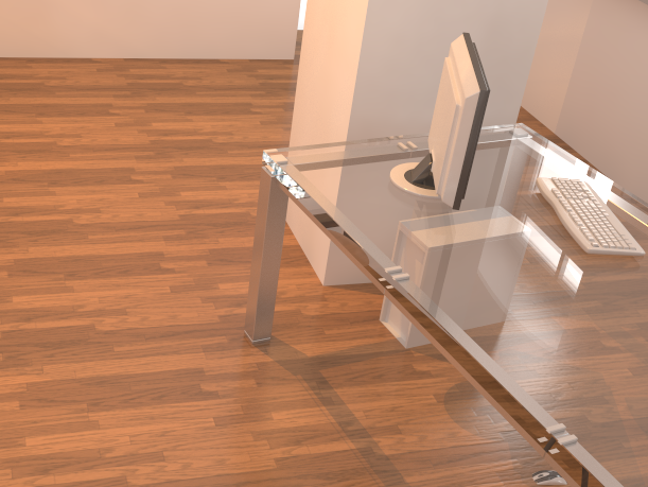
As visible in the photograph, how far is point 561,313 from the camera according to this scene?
249cm

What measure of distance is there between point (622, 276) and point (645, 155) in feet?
7.89

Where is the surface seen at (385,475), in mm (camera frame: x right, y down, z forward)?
(194, 733, 2941)

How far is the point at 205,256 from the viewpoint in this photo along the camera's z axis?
395 cm

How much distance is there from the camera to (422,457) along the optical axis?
9.97 feet

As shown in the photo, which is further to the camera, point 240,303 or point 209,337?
point 240,303

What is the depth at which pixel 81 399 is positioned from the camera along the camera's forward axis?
3.06 m

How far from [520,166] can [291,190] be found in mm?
837

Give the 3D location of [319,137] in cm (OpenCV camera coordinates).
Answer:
(-2, -43, 383)

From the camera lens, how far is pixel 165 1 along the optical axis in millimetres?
5763

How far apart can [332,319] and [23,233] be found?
1.36m

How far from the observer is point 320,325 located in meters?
3.62

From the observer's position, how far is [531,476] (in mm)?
3032

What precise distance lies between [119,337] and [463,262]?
1373mm

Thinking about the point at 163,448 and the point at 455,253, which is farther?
the point at 163,448

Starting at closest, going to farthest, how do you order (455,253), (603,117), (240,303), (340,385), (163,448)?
1. (455,253)
2. (163,448)
3. (340,385)
4. (240,303)
5. (603,117)

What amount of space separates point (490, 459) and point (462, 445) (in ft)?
0.34

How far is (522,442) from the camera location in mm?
3173

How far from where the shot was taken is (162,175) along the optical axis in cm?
454

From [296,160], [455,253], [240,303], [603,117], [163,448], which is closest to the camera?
[455,253]

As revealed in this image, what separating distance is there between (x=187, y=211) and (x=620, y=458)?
8.68 ft

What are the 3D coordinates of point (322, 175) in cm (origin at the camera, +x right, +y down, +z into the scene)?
(0, -22, 303)
